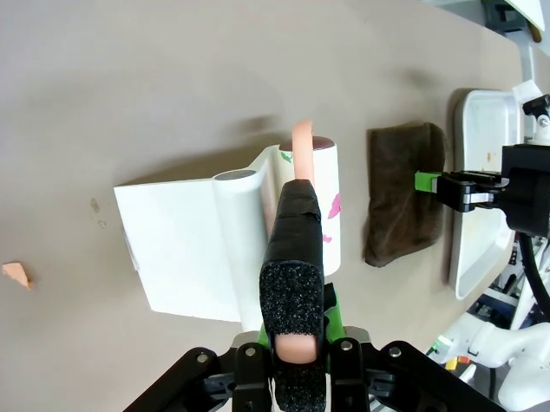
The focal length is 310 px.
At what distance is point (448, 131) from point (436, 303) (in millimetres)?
296

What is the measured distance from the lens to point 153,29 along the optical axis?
0.621 feet

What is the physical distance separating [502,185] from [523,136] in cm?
53.3

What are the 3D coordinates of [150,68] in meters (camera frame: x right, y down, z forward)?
(-0.088, -0.097, 0.196)

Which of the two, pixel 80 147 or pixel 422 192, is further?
pixel 422 192

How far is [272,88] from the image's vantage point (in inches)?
9.79

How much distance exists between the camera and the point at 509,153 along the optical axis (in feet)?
0.84

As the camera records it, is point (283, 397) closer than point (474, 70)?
Yes

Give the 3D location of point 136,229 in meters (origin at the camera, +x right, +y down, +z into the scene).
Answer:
(-0.097, 0.016, 0.206)

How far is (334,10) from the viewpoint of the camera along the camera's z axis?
0.26 m

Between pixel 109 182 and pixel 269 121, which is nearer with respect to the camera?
pixel 109 182

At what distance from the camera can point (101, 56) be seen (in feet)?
0.58

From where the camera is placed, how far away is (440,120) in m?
0.38

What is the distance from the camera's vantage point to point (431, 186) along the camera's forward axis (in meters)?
0.31

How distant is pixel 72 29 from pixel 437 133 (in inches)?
15.30

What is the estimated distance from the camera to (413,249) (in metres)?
0.38

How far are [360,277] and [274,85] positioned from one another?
0.24 m
